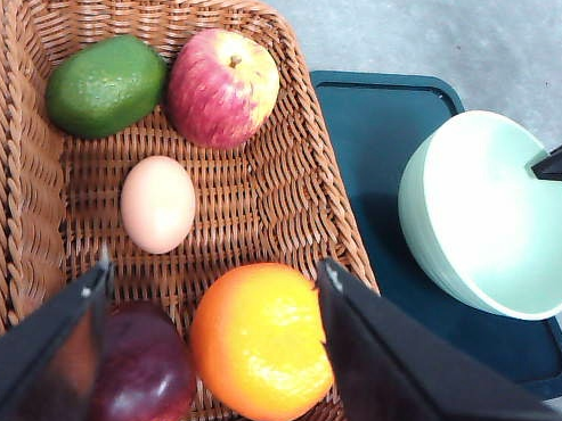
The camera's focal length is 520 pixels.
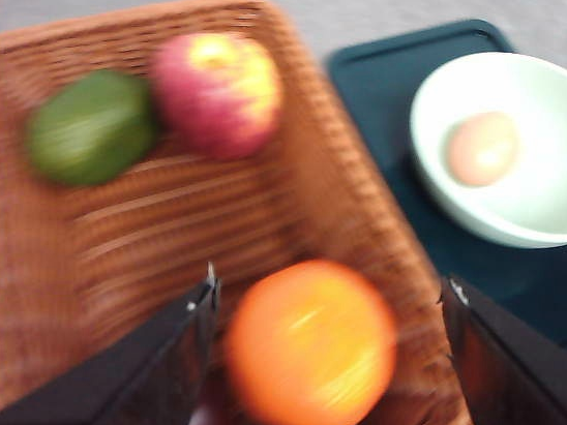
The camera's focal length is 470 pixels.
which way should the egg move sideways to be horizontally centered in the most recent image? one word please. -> left
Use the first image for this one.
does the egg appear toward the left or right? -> left
